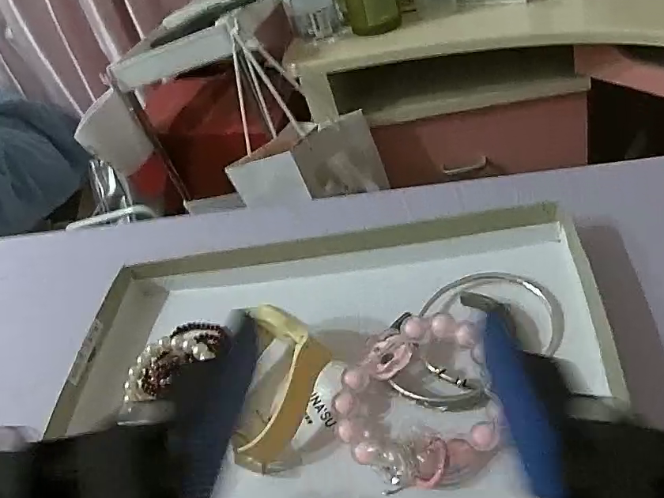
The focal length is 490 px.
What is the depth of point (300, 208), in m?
0.365
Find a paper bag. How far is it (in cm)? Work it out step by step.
Position in the image: (309, 155)
Endpoints: (238, 194), (377, 148)
Size in pixels = √((377 − 238)² + (194 − 148)²) = 146 px
Physical size ≈ 19.9 cm
Distance = focal length × physical size / size in pixels = 490 × 19.9 / 146 = 66.8 cm
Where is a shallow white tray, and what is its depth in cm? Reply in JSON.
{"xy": [590, 281], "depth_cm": 21.5}
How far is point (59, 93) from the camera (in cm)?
104.8
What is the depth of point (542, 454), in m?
0.071
